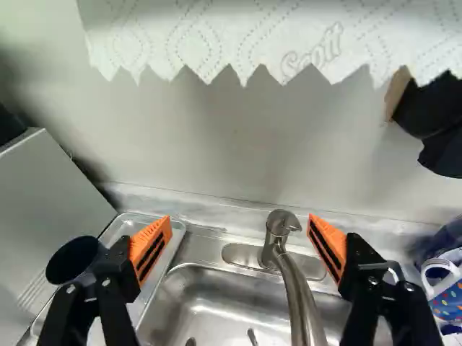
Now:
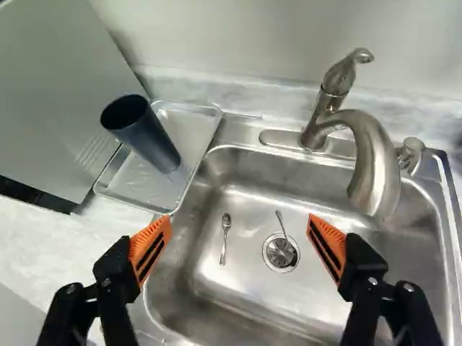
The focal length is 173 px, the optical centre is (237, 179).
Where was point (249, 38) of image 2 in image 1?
[207, 174]
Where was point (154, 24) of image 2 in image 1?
[125, 159]
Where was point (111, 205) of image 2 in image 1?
out of view
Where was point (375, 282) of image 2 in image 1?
on the gripper
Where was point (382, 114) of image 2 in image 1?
hidden
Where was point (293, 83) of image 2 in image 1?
[249, 205]
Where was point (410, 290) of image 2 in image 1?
on the gripper
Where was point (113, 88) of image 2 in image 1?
[75, 215]
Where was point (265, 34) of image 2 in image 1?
[219, 173]
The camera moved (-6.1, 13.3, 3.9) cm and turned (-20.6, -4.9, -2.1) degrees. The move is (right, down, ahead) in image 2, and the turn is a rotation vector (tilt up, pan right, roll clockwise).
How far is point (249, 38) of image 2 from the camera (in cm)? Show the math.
In image 1: (207, 174)
Lens distortion: small
With the camera's turn undone = (207, 174) rotated by (20.6, 4.9, 2.1) degrees = (222, 108)
Parallax in y = 108 − 38 = 70 px
Pixels from centre = 108 − 179 = -71 px
Depth = (focal length × move down − pixels from centre × move ahead) / parallax = (173 × 13.3 − (-71) × 3.9) / 70 = (2300.9 − (-276.9)) / 70 = 2577.8 / 70 = 36.8 cm
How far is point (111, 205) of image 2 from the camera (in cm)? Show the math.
In image 1: out of view, so can't triangulate
Estimated depth ≈ 41.8 cm
